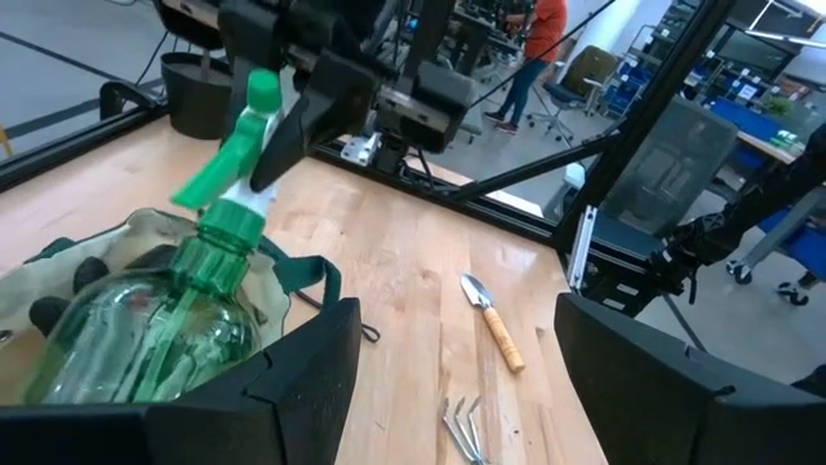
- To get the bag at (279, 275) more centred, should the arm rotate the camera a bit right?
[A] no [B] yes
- A
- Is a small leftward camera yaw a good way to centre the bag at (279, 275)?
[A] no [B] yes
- B
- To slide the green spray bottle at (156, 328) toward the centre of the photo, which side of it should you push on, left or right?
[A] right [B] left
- B
